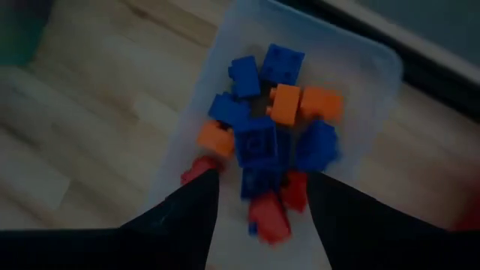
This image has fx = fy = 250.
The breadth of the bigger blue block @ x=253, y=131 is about 3 cm.
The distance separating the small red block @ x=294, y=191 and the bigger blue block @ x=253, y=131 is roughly 6 cm.
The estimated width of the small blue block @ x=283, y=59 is 3 cm.
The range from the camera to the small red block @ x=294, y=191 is 20 cm.
